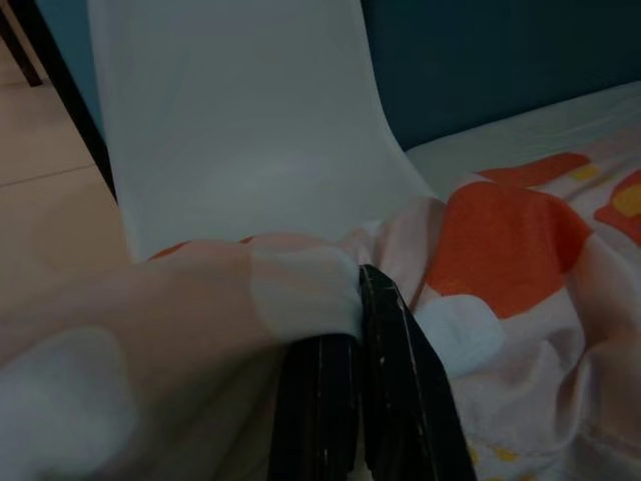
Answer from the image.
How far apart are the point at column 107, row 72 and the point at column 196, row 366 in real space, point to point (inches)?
About 17.1 inches
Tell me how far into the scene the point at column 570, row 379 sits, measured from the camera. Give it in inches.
About 4.0 inches
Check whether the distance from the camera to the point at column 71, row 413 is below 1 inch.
No
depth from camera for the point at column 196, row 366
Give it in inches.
About 2.8 inches
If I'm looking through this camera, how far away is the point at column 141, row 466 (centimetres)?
About 7.1 centimetres
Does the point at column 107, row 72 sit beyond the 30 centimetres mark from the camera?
Yes
